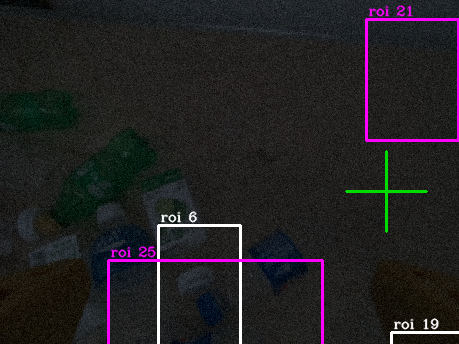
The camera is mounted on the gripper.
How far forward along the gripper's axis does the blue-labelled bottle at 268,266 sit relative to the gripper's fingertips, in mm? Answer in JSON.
{"answer_mm": 132}
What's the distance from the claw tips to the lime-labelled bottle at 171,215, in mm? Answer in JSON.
{"answer_mm": 235}
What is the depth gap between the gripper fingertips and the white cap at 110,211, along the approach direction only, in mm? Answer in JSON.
{"answer_mm": 197}
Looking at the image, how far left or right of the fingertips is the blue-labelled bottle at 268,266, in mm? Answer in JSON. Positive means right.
{"right_mm": 37}
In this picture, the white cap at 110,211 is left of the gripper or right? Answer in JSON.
{"answer": "left"}
